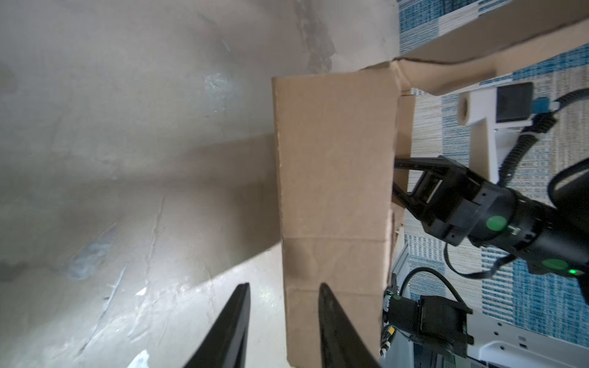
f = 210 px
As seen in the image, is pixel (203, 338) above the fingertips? no
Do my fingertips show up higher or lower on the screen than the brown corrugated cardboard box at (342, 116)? lower
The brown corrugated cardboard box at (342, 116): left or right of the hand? right
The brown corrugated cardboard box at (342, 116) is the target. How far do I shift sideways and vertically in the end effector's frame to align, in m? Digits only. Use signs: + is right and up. [0.026, 0.070]
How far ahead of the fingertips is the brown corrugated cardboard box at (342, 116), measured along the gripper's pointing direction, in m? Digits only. 0.026
